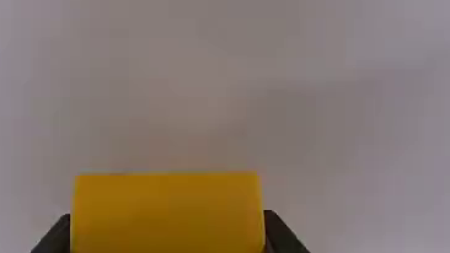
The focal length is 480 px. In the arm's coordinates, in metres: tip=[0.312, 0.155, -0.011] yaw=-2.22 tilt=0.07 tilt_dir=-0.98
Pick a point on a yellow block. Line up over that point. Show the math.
Yellow block: pixel (169, 248)
Going straight down, the gripper lands at: (173, 240)
Error right in the image ≈ -0.001 m
Error up in the image ≈ 0.010 m
Image right, in the arm's axes = (cos(yaw), sin(yaw)) = (cos(-2.22), sin(-2.22)) = (-0.605, -0.797)
Image up, in the arm's axes = (-sin(yaw), cos(yaw)) = (0.797, -0.605)
Move = error right × image right + error up × image up = -0.001 × (-0.605, -0.797) + 0.010 × (0.797, -0.605) = (0.009, -0.005) m
Target = tip + move = (0.312, 0.155) + (0.009, -0.005) = (0.321, 0.150) m
Length of the move = √(0.009² + (-0.005)²) = 0.010 m
Lined up before the move (within 0.02 m)? 0.010 < 0.02, so yes
